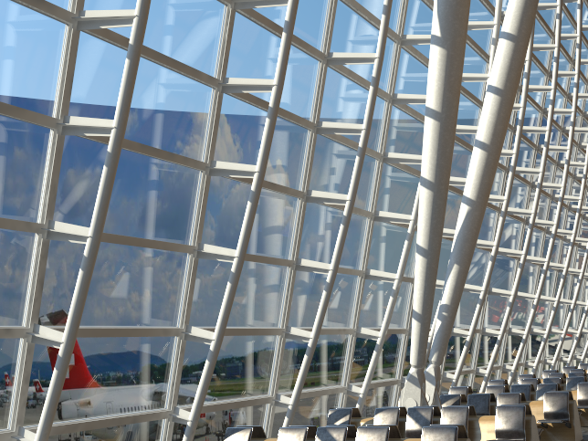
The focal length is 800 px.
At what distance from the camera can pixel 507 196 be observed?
64.6 feet

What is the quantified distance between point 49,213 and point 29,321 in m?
1.18

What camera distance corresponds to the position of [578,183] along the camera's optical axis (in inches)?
1210

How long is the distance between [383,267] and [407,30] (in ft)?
15.2

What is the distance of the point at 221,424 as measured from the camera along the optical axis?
38.8 feet

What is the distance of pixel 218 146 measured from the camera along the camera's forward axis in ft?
36.2

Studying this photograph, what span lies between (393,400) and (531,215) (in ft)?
24.0

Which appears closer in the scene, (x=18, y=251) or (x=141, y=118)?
(x=18, y=251)

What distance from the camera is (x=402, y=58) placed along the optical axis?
15945mm

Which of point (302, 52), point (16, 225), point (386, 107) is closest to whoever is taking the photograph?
point (16, 225)

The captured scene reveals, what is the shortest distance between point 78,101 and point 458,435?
5.70m

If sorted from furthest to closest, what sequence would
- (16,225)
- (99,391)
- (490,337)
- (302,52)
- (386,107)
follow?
(490,337)
(386,107)
(302,52)
(99,391)
(16,225)

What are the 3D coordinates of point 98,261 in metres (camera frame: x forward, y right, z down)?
(9.22, -2.28, 0.48)

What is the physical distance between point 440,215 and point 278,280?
298 centimetres

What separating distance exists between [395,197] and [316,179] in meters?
3.38

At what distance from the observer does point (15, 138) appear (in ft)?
26.3

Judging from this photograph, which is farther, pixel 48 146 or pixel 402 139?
pixel 402 139

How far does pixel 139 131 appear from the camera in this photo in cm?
962

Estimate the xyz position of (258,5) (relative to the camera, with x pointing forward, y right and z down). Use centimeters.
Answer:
(1069, -47, -280)

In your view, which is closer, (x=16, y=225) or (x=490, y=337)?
(x=16, y=225)

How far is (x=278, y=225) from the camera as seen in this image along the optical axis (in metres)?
12.6

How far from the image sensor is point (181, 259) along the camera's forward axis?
34.7 ft

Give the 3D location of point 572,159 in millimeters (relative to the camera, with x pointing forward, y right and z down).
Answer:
(29529, 9855, -2133)
